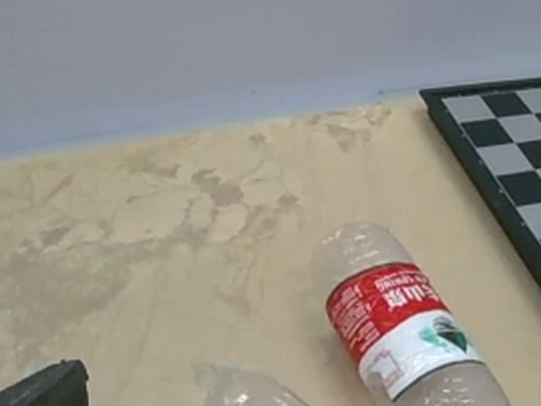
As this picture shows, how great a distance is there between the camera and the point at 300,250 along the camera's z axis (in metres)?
0.56

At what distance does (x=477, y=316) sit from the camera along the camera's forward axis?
513 mm

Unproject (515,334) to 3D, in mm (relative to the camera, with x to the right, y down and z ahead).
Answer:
(162, 87, 501)

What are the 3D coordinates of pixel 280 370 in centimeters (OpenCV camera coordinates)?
(0.7, 10.3, 47.8)

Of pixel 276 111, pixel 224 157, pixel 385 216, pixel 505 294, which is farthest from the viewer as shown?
pixel 276 111

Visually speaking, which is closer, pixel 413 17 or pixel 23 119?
pixel 23 119

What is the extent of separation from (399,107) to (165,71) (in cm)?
20.3

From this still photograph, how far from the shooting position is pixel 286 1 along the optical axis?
0.65 meters

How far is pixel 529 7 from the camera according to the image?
72.7 cm

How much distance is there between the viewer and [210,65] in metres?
0.67

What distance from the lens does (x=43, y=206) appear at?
1.925 feet

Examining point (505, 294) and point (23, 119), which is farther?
point (23, 119)

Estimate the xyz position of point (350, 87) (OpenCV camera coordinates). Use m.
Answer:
(0.074, -0.105, 0.720)

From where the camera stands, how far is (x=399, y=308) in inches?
17.29

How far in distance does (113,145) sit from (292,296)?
8.32 inches

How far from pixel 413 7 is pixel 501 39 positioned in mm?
111

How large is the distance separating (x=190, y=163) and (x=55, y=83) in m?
0.12

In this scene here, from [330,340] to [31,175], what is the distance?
26.8 centimetres

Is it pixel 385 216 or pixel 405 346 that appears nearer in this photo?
pixel 405 346

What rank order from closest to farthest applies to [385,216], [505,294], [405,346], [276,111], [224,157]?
[405,346], [505,294], [385,216], [224,157], [276,111]

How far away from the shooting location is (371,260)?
0.47 m

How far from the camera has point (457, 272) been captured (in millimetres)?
543

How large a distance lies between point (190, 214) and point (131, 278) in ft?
0.24
